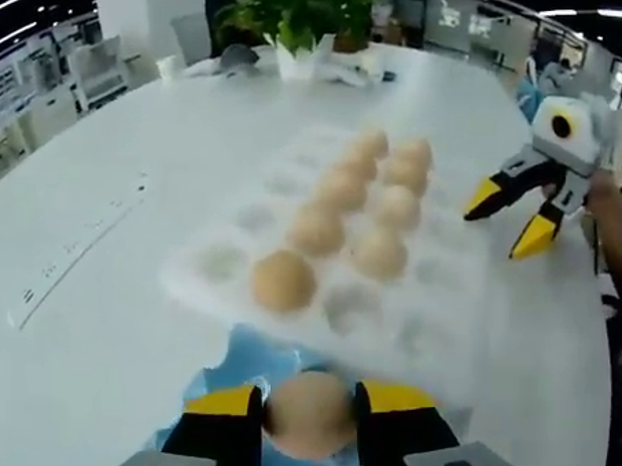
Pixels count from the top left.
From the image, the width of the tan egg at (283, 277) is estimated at 0.04 m.
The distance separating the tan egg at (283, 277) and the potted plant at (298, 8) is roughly 0.55 m.
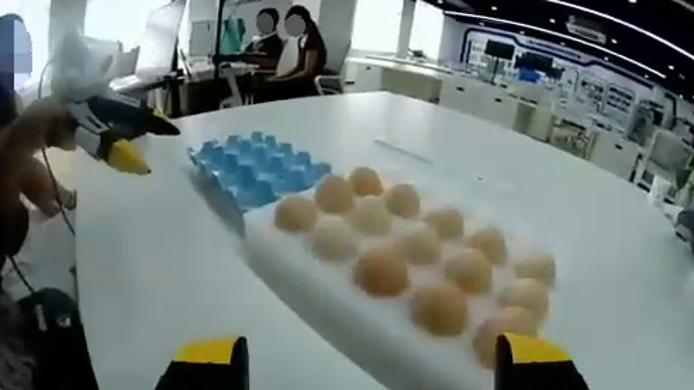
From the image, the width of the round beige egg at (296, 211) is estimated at 0.04 m.
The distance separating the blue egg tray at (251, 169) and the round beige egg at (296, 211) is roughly 0.13 m.
